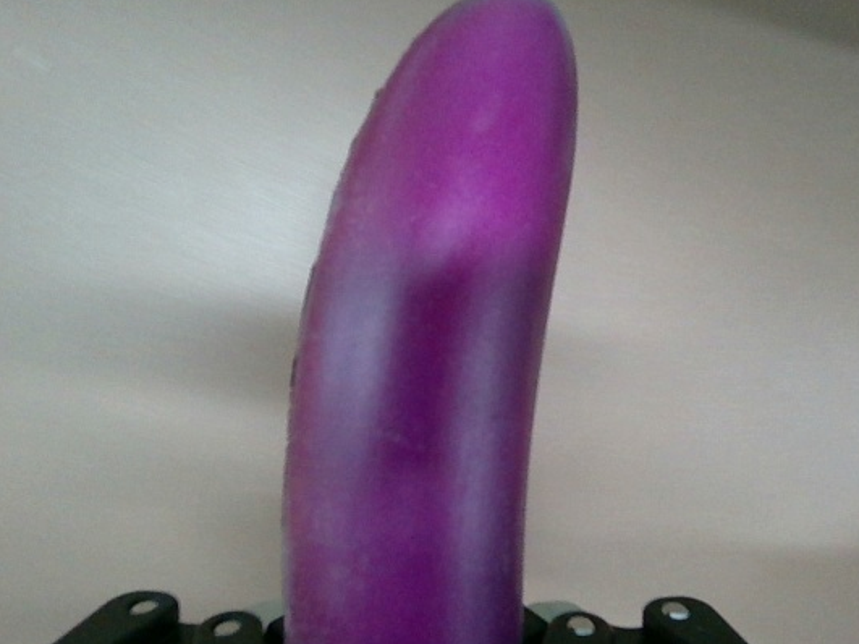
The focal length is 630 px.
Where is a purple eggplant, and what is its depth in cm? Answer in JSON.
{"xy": [435, 267], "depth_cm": 10.1}
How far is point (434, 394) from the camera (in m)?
0.100
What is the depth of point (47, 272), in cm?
20.1
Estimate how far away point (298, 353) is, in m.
0.108
